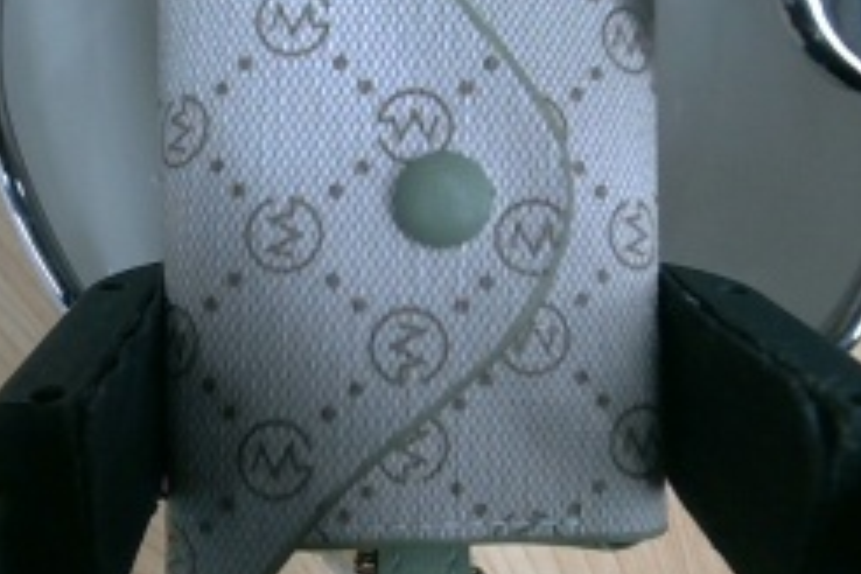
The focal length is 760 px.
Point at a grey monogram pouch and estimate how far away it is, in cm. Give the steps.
Position in the image: (411, 197)
Opposite edges: (169, 228), (655, 217)
Size in the image = √((655 − 169)² + (228 − 217)²) = 486 px
Physical size ≈ 5.2 cm
Depth = focal length × physical size / size in the image = 760 × 5.2 / 486 = 8.1 cm
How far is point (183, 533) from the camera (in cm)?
8.1
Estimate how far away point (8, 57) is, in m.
0.092
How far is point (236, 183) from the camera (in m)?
0.078
